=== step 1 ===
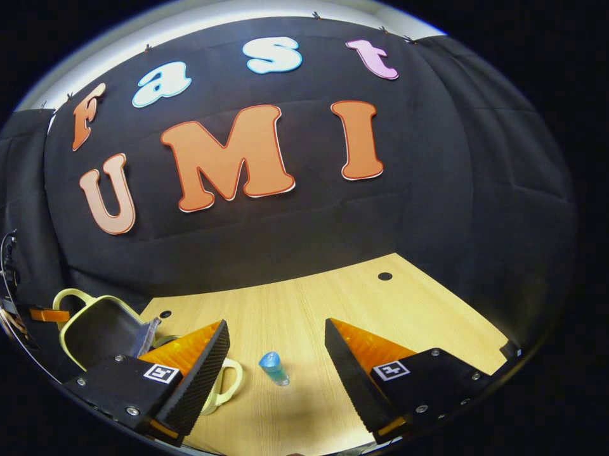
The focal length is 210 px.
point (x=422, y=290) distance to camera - 56.9 centimeters.
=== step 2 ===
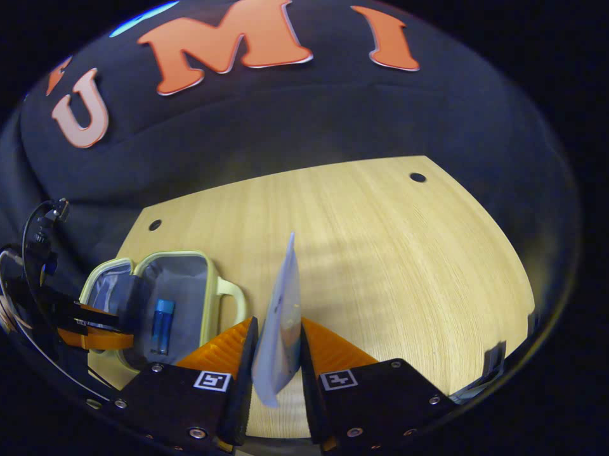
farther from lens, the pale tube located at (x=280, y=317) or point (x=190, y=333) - Point (x=190, y=333).
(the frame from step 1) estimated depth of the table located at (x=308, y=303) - 61.7 centimeters.
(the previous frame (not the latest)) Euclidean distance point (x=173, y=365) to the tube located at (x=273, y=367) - 28.1 centimeters.
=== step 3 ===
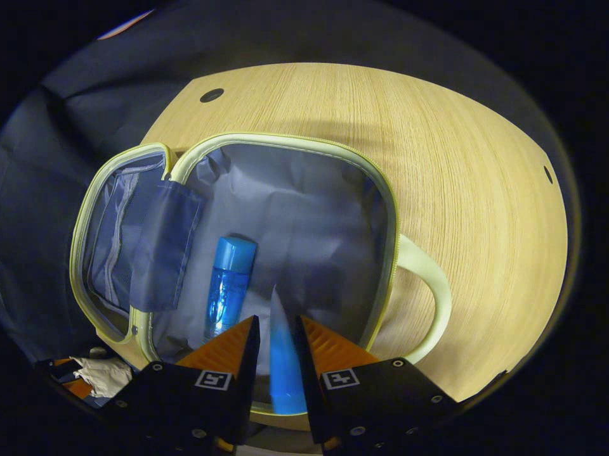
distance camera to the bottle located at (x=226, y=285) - 17.1 centimeters.
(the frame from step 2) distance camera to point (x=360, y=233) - 43.6 centimeters.
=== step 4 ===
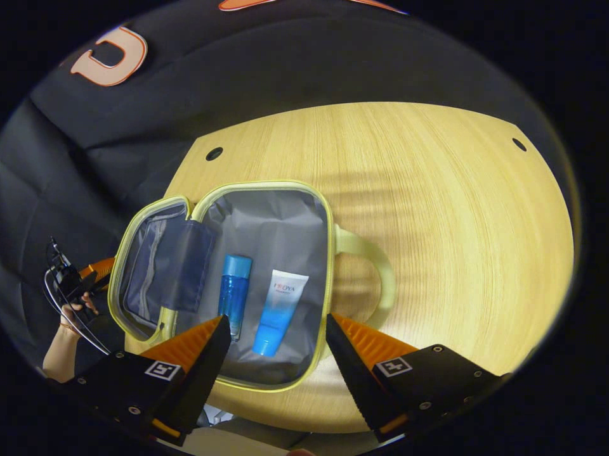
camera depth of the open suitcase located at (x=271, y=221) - 29.9 centimeters.
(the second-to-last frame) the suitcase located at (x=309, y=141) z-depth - 15.8 centimeters.
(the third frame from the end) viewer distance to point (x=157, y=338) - 23.7 centimeters.
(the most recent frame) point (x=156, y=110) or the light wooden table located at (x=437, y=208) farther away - Point (x=156, y=110).
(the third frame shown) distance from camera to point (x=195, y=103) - 31.4 centimeters.
